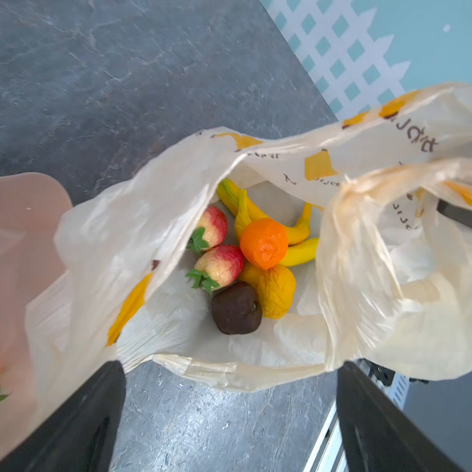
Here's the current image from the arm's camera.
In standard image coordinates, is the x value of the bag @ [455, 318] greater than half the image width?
yes
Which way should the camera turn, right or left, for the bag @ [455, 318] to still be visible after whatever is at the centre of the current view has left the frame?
right
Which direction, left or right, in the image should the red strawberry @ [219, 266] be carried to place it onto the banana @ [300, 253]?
right
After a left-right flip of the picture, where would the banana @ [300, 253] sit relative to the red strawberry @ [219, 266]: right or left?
left
